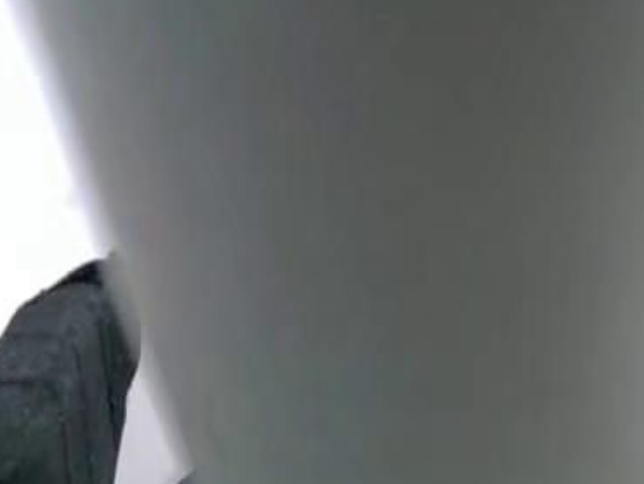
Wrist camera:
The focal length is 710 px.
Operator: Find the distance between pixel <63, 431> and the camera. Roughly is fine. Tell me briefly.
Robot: Estimated at 7 centimeters.
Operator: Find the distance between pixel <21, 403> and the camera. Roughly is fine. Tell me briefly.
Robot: Estimated at 6 centimeters.
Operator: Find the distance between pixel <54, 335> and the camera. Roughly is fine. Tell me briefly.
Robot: Estimated at 7 centimeters.
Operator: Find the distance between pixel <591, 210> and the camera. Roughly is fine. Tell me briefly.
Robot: Estimated at 5 centimeters.
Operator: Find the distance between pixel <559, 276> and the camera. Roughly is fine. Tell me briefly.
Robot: Estimated at 5 centimeters.
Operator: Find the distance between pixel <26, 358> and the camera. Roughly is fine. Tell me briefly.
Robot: Estimated at 7 centimeters.
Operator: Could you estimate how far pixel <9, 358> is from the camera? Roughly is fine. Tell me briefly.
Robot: Depth: 7 centimeters.
